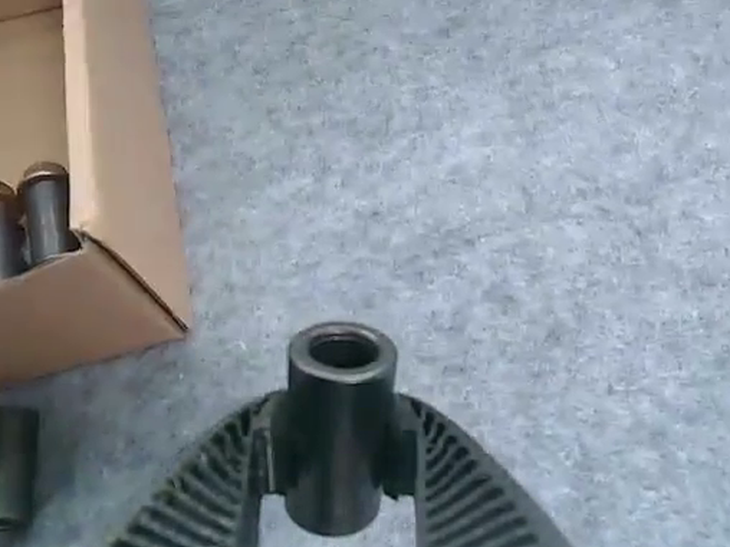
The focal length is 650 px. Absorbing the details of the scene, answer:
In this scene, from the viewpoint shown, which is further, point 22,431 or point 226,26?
point 226,26

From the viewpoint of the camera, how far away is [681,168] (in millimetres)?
229

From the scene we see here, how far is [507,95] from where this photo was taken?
0.259 m

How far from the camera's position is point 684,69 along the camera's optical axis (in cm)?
25.1

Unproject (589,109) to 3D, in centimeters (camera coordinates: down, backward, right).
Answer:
(-6.4, -24.8, 8.7)

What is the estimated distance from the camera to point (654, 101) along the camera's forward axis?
0.805 feet

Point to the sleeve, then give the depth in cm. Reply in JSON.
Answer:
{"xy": [342, 378], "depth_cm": 11.0}

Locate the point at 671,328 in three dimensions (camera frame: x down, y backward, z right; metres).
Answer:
(0.018, -0.202, 0.099)

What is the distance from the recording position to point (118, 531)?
0.089m

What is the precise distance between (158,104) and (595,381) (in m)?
0.202

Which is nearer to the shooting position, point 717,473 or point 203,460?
point 203,460

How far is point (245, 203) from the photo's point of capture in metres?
0.254

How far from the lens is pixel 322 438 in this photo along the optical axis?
114 millimetres

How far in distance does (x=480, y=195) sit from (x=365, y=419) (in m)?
0.142

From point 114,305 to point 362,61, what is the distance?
0.152 m

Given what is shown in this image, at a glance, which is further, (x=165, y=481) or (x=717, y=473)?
(x=717, y=473)

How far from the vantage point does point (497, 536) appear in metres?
0.089

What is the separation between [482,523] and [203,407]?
142 millimetres
